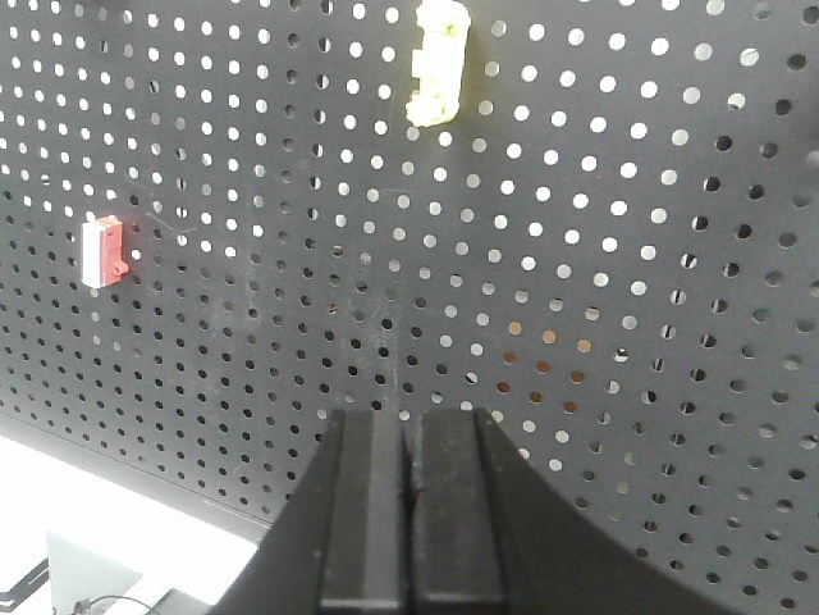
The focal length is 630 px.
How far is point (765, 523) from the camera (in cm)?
28.3
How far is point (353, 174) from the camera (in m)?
0.309
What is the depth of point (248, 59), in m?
0.313
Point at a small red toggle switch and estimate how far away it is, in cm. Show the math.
Position in the image: (103, 250)
Edge pixels: (104, 217), (104, 286)
Span in pixels = 286 - 217 = 69 px
True span ≈ 4.0 cm
Depth = focal length · true span / span in pixels = 630 · 4.0 / 69 = 36.5 cm
